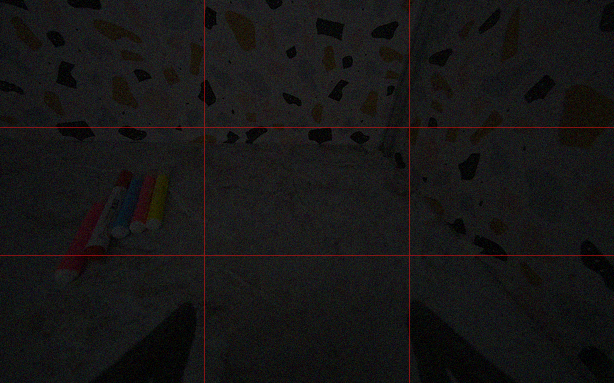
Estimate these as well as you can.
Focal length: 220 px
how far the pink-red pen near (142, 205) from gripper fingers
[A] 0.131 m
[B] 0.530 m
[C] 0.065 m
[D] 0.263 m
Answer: [D] 0.263 m
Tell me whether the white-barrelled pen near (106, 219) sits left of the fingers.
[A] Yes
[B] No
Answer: [A] Yes
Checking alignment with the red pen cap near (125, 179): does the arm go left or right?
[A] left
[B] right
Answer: [A] left
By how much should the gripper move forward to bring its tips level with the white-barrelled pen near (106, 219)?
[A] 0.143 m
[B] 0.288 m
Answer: [A] 0.143 m
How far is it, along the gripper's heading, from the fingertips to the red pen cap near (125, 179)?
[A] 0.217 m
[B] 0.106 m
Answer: [A] 0.217 m
